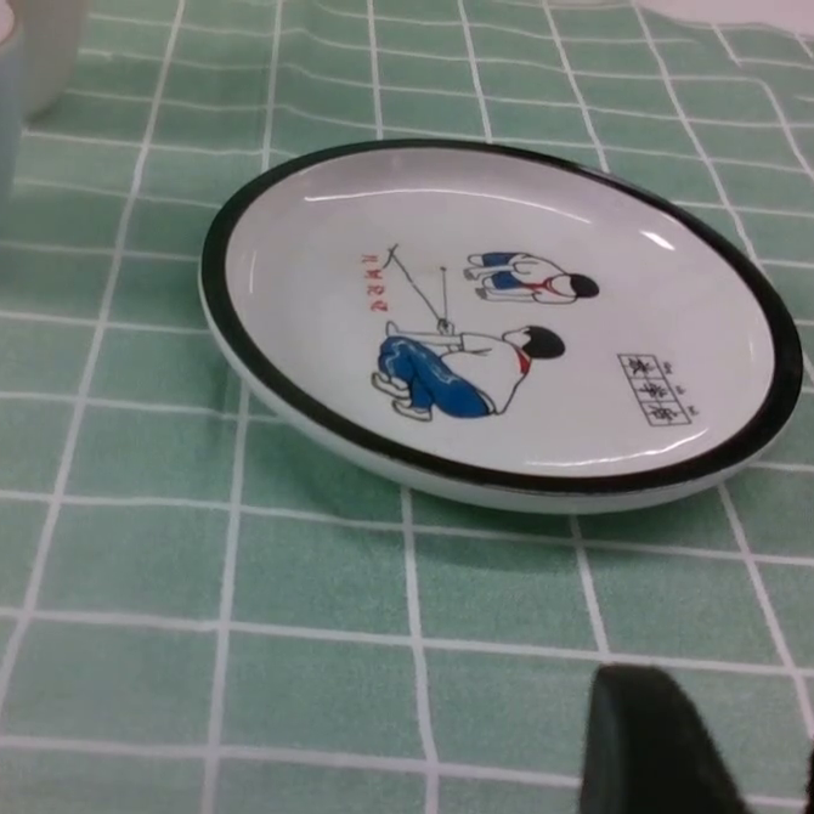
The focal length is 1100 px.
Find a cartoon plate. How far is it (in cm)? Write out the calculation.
Location: (503, 321)
Endpoints: (202, 256), (797, 398)
Size in pixels = sqrt((797 - 202)**2 + (398 - 256)**2) = 612 px
True size ~ 18.5 cm
Depth = focal length * true size / size in pixels = 1100 * 18.5 / 612 = 33.3 cm
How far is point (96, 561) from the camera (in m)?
0.28
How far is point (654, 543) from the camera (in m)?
0.30
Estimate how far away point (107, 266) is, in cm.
36.2
